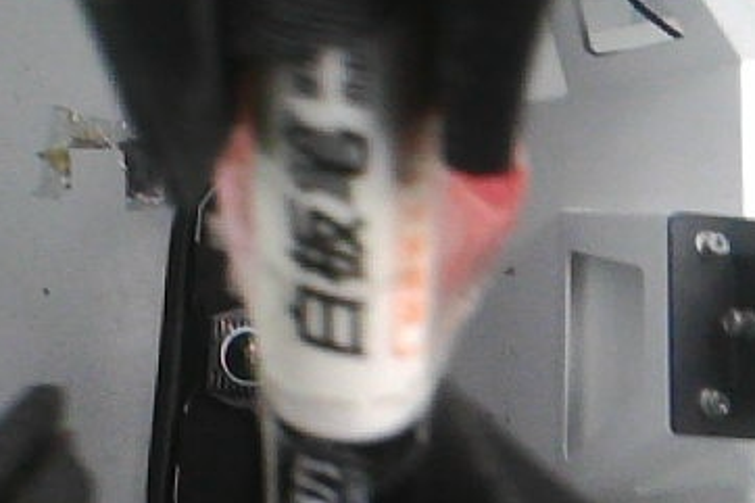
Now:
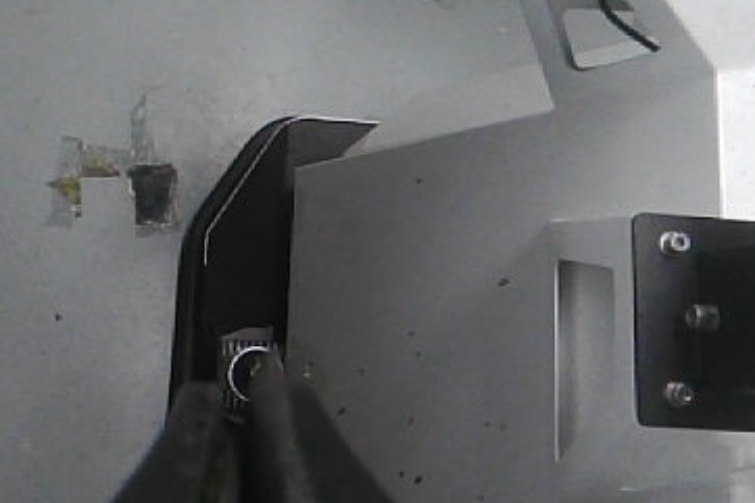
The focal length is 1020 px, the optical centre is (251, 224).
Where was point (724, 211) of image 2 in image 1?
[747, 207]
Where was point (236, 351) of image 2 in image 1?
[228, 331]
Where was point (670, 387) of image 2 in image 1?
[705, 395]
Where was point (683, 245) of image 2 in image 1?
[721, 247]
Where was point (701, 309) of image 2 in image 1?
[740, 315]
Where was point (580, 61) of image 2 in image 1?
[597, 45]
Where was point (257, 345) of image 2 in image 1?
[248, 326]
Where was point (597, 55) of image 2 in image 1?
[614, 39]
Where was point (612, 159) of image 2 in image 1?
[628, 148]
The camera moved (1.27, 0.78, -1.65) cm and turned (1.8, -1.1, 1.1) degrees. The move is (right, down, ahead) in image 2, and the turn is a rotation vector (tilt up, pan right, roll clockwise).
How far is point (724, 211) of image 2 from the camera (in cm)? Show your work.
Same point in image 1: (747, 207)
Lens distortion: small
Corrected for the turn = (747, 207) rotated by (-1.8, 1.1, -1.1) degrees = (771, 229)
Shift in x = 771 - 724 = 47 px
Pixels from centre = 771 - 251 = 520 px
Depth = (focal length × move right - pixels from centre × move ahead) / shift = (1020 × 1.27 - 520 × (-1.65)) / 47 = (1295.4 - (-858)) / 47 = 2153.4 / 47 = 45.8 cm
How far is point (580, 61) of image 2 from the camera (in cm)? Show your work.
Same point in image 1: (597, 45)
Lens distortion: small
Corrected for the turn = (597, 45) rotated by (-1.8, 1.1, -1.1) degrees = (614, 70)
Shift in x = 614 - 580 = 34 px
Pixels from centre = 614 - 251 = 363 px
Depth = (focal length × move right - pixels from centre × move ahead) / shift = (1020 × 1.27 - 363 × (-1.65)) / 34 = (1295.4 - (-598.95)) / 34 = 1894.35 / 34 = 55.7 cm
